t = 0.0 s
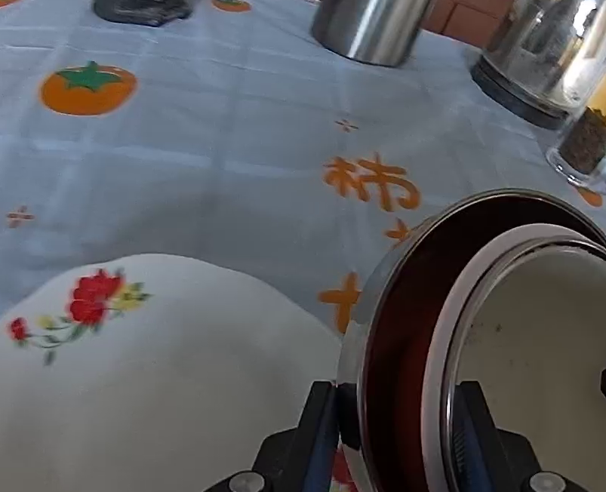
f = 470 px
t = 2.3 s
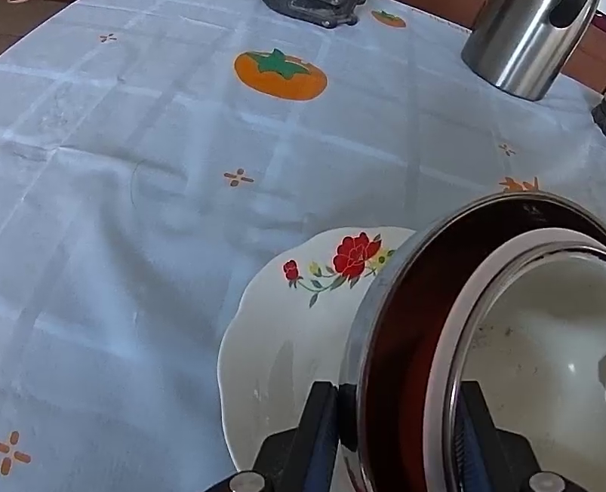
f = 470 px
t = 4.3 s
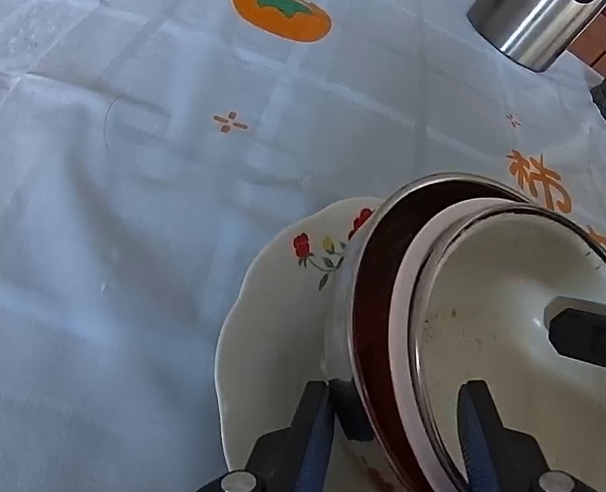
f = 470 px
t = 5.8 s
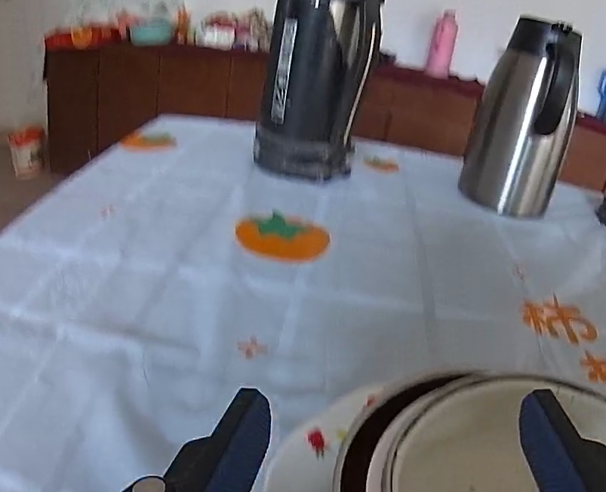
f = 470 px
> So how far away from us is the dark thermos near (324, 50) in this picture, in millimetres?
497 mm
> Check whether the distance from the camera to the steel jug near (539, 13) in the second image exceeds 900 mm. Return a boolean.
False
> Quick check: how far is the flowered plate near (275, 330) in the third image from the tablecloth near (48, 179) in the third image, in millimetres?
137 mm
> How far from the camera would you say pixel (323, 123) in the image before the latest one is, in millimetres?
287 mm
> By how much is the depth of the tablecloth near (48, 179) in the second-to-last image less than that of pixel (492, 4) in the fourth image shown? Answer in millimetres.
1921 mm
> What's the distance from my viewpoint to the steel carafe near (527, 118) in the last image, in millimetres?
499 mm
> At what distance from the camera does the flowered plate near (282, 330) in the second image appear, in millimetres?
198 mm
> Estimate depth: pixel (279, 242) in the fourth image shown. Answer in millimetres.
421 mm
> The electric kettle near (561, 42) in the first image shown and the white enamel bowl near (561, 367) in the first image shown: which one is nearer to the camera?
The white enamel bowl
